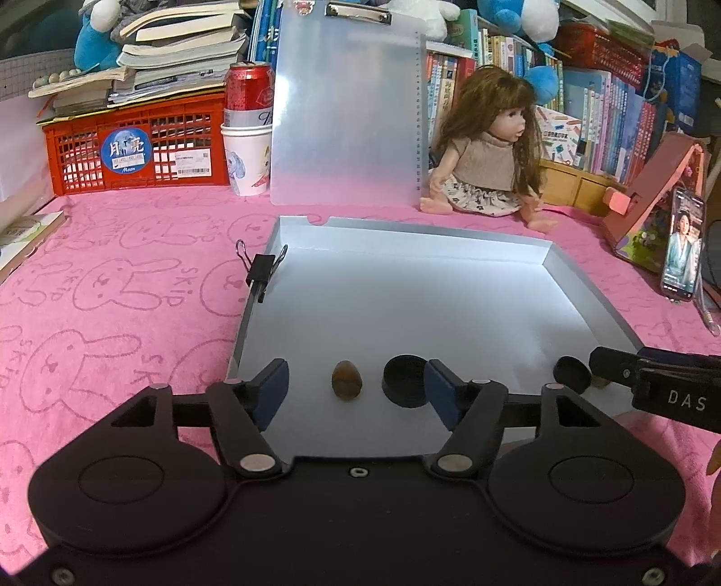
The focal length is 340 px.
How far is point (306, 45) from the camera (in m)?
0.379
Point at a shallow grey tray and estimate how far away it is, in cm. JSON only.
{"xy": [361, 291], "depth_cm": 27.1}
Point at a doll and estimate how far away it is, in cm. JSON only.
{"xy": [486, 171], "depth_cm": 45.1}
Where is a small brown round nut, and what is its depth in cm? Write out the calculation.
Pixel: (346, 381)
Opposite edges: (346, 360), (346, 400)
Apparent size = 400 - 360 = 40 px
Actual size ≈ 2.3 cm
Distance = focal length · actual size / apparent size = 340 · 2.3 / 40 = 19.5 cm
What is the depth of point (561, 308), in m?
0.285
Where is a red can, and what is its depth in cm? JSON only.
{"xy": [248, 82], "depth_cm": 34.1}
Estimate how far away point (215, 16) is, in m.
0.319
